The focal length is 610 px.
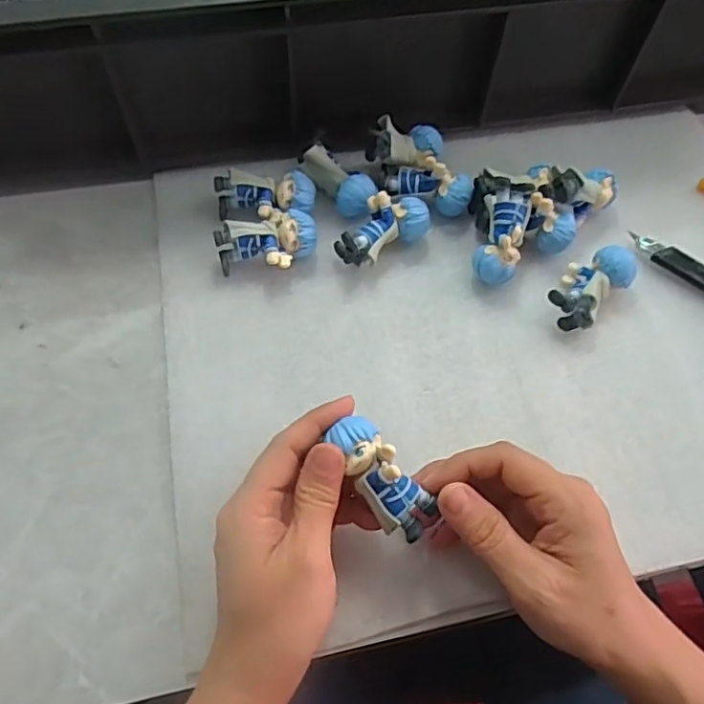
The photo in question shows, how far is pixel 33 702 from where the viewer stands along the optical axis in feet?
0.91

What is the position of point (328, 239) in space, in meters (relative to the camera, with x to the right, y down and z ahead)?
(-0.015, -0.074, 0.400)

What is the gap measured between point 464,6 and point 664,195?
0.640ft

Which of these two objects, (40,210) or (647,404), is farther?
(40,210)

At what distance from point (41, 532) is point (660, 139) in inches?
19.29

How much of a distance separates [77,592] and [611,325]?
0.34 meters

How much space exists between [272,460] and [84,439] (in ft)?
0.43

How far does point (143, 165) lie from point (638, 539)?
0.38m

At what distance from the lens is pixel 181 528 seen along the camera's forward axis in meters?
0.31

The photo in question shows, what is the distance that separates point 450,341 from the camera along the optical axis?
372 mm

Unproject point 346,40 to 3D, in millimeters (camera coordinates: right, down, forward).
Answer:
(-3, -188, 367)

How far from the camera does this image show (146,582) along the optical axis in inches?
12.06

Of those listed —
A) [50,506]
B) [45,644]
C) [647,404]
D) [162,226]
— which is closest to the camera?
[45,644]

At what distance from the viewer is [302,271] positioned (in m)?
0.39

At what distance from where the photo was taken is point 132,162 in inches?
16.10

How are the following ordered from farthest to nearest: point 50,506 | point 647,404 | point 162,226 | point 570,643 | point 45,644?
point 162,226
point 647,404
point 50,506
point 45,644
point 570,643

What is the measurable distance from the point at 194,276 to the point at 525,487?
0.23m

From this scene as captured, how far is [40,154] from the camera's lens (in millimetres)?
398

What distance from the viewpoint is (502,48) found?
1.268ft

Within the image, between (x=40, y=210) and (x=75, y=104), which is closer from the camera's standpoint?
(x=75, y=104)

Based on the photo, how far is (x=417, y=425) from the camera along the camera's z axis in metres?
0.34

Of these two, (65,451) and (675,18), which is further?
(675,18)

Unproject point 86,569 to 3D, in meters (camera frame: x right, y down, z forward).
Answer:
(-0.134, 0.110, 0.307)
